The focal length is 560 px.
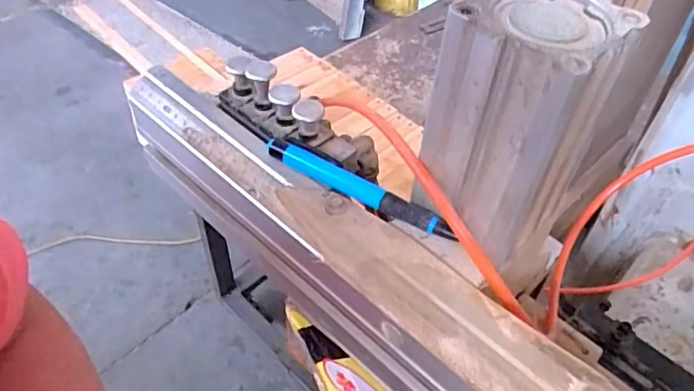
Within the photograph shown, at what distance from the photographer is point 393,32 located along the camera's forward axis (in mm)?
1459

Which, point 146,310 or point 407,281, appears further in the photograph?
point 146,310

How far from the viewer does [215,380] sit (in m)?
1.438

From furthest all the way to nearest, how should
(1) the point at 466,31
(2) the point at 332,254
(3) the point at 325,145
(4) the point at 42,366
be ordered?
(4) the point at 42,366 → (3) the point at 325,145 → (2) the point at 332,254 → (1) the point at 466,31

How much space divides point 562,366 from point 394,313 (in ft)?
0.266

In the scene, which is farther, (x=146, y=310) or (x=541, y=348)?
(x=146, y=310)

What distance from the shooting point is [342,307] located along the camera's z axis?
31.7cm

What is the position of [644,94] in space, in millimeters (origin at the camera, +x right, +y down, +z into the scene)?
(564, -192, 1037)

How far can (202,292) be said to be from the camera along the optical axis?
4.947ft

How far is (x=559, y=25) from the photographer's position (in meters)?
0.234

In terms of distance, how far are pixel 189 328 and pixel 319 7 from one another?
5.764 ft

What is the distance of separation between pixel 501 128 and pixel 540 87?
3.0cm

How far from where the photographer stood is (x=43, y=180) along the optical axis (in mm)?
1679

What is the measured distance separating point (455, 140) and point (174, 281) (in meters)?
1.399

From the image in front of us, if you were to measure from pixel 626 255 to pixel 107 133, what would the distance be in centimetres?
151.2

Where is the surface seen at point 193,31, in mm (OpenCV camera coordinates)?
(-626, -669, 2281)

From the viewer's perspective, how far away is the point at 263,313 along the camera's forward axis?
4.817ft

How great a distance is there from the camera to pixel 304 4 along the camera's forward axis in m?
2.643

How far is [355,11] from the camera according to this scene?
2.704 m

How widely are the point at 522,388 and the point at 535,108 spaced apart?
0.124m

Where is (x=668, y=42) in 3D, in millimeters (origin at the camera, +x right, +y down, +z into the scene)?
(582, -277, 987)

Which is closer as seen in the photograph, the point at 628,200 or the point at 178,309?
the point at 628,200

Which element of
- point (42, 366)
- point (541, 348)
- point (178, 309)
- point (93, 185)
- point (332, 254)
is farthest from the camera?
point (93, 185)
